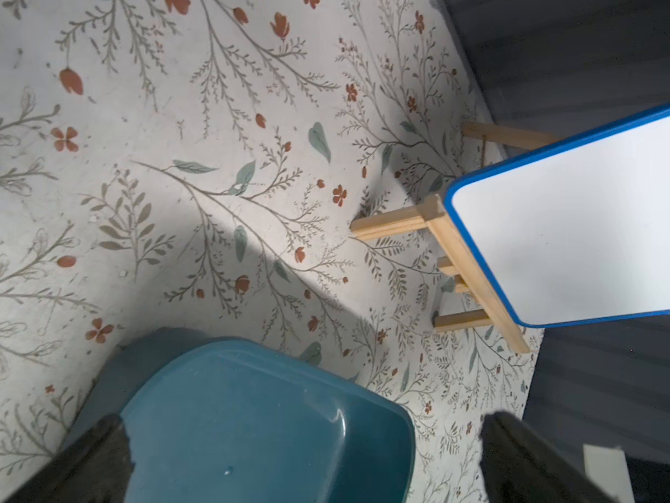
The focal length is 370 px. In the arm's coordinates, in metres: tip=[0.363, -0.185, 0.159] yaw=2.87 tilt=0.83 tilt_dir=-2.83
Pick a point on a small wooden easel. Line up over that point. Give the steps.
Small wooden easel: pixel (448, 235)
Spot straight below the gripper: (123, 311)
Offset right in the image ~ 0.190 m
Offset up in the image ~ 0.033 m
Image right, in the arm's axes = (cos(yaw), sin(yaw)) = (cos(2.87), sin(2.87)) = (-0.963, 0.268)
Image up, in the arm's axes = (-sin(yaw), cos(yaw)) = (-0.268, -0.963)
Move = offset right * image right + offset up * image up = 0.190 * (-0.963, 0.268) + 0.033 * (-0.268, -0.963) = (-0.192, 0.019) m
Goal = tip + move = (0.363, -0.185) + (-0.192, 0.019) = (0.171, -0.166) m
Length of the move = sqrt((-0.192)**2 + 0.019**2) = 0.193 m
Lined up before moving (within 0.02 m)? 0.193 >= 0.02, so no
